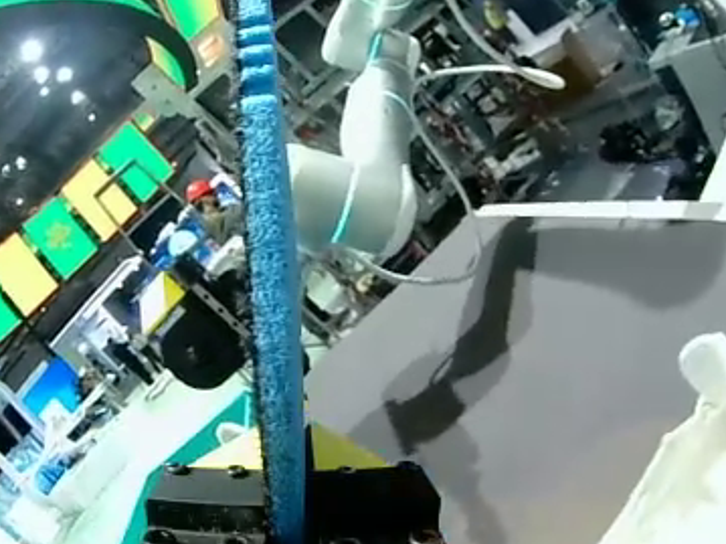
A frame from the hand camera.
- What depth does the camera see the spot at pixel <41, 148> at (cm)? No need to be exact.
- 483 cm
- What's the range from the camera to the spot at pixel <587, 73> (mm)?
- 2891 mm
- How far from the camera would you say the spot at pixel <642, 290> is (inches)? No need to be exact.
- 17 in
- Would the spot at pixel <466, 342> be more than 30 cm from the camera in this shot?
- yes
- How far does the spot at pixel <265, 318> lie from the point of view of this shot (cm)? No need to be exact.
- 7 cm
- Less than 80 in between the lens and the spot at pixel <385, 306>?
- yes
